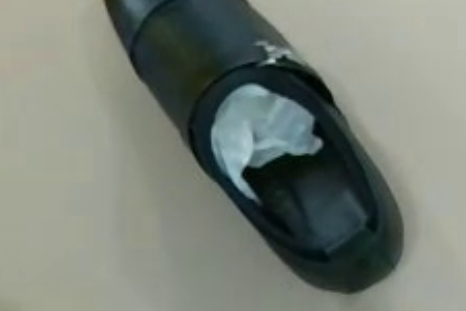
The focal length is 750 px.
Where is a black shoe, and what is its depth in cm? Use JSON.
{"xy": [199, 44], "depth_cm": 42.7}
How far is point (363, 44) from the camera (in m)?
0.47
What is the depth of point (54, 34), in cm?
52.9
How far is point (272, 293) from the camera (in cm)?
46.8
